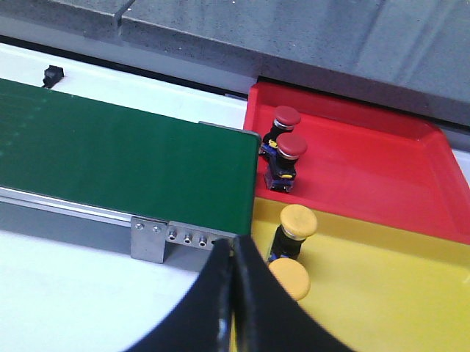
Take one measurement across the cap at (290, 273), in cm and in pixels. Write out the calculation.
True size ≈ 3.5 cm
Opposite edges: (279, 259), (306, 293)
Size in pixels = √((306 − 279)² + (293 − 259)²) = 43 px
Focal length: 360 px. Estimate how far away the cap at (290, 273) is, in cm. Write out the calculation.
Depth = focal length × true size ÷ size in pixels = 360 × 3.5 ÷ 43 = 29.3 cm
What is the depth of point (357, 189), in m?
0.51
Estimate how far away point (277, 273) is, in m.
0.31
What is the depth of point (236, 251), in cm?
10.4
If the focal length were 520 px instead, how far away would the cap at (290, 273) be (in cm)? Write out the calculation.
Depth = focal length × true size ÷ size in pixels = 520 × 3.5 ÷ 43 = 42.3 cm
